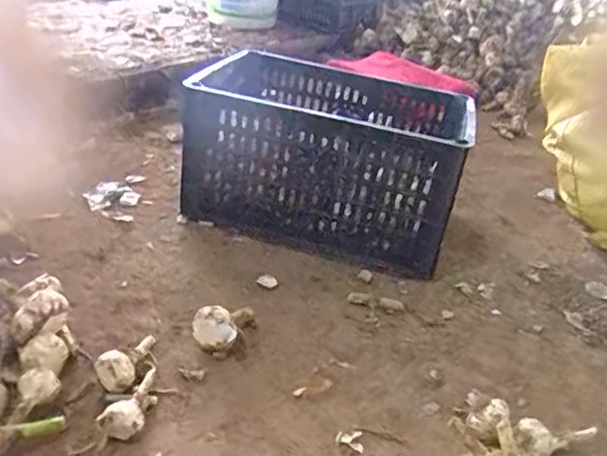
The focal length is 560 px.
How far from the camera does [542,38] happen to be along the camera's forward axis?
75.32 inches

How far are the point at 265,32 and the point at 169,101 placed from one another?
0.683 meters

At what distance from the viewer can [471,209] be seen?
1231 mm

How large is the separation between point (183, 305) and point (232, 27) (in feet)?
4.863

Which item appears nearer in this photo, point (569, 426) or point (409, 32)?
point (569, 426)

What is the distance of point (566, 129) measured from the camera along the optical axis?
3.803ft

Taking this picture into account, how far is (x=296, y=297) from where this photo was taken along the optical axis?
853mm

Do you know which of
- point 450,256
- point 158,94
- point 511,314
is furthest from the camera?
point 158,94

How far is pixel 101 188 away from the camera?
103.7 centimetres

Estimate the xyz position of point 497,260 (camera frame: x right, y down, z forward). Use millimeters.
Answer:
(360, 60, 1048)

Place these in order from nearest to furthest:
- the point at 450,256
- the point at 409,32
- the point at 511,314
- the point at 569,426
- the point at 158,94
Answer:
the point at 569,426 < the point at 511,314 < the point at 450,256 < the point at 158,94 < the point at 409,32

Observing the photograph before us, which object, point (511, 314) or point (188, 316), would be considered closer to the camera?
point (188, 316)

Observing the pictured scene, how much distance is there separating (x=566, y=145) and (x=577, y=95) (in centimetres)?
10.2

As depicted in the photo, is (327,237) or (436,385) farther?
(327,237)

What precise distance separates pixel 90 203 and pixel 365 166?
1.589 feet

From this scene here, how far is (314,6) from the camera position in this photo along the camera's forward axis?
7.529ft

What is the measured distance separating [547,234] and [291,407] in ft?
2.346

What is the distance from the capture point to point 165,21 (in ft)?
6.519

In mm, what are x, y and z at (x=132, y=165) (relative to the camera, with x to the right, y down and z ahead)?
(-356, -130, 1176)

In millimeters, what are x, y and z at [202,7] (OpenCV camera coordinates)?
(-385, -840, 2150)

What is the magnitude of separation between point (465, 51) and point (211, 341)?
176.5 cm

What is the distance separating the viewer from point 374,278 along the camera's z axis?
917mm

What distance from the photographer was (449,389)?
2.325 feet
